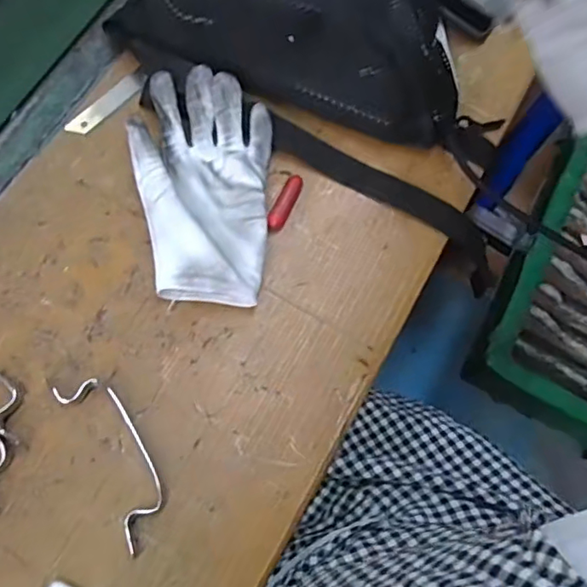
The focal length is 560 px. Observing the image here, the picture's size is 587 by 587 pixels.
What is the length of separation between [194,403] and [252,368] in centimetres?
4.8

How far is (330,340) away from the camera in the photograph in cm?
41.0

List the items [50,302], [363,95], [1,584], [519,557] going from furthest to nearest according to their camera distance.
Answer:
[363,95], [50,302], [1,584], [519,557]

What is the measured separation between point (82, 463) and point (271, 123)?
288 millimetres

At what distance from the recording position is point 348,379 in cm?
40.5

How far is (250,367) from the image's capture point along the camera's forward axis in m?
0.398

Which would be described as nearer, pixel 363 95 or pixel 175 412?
pixel 175 412

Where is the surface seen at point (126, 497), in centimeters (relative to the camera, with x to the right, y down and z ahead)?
(-11.1, 13.6, 35.9)

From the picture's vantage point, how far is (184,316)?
1.331ft

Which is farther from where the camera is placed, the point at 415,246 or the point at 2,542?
the point at 415,246

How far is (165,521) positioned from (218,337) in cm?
12.9

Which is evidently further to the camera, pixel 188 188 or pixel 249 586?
pixel 188 188

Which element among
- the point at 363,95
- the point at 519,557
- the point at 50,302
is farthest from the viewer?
the point at 363,95

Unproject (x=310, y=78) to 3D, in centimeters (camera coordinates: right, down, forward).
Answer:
(1.2, -16.6, 43.5)

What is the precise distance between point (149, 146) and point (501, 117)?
29.3cm

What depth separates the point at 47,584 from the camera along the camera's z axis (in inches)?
13.20

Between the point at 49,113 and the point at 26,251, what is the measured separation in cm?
12.1

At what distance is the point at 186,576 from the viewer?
1.158ft

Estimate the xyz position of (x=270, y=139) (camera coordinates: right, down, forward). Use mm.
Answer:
(-19, -121, 437)

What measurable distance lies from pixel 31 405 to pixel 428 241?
1.046 ft

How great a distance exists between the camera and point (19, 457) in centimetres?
36.0

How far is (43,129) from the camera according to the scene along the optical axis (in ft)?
1.418

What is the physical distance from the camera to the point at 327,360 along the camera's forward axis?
1.332 feet
